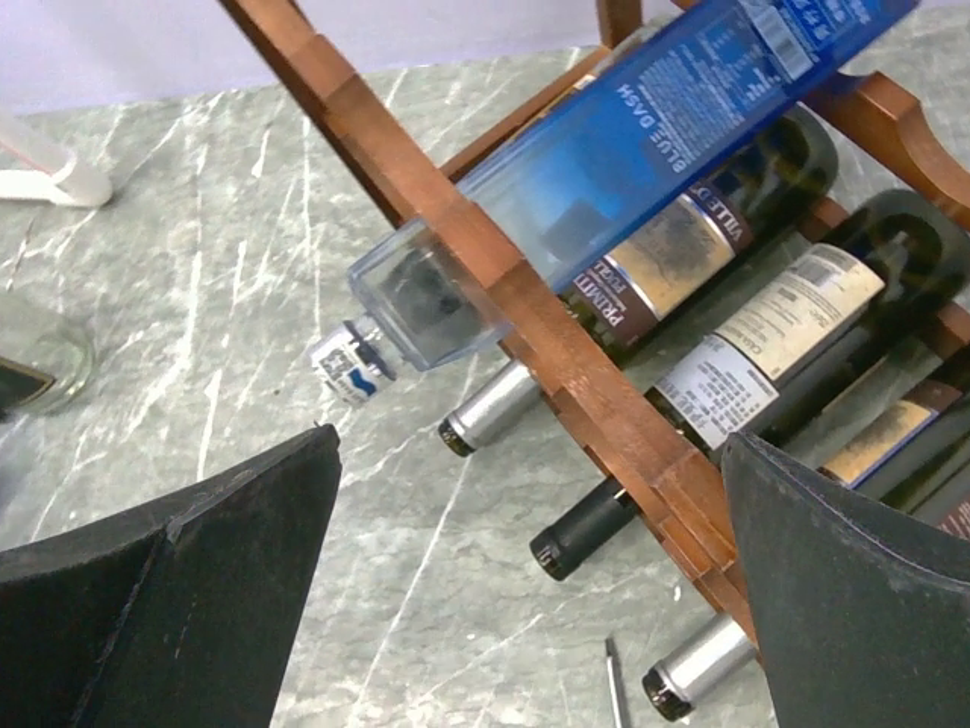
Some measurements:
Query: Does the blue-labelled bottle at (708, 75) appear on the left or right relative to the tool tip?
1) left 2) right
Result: 2
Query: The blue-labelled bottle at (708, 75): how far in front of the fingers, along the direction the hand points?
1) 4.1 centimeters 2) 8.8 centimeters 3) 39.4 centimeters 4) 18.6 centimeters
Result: 4
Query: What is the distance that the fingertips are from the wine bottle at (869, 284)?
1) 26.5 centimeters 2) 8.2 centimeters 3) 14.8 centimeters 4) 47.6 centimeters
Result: 1
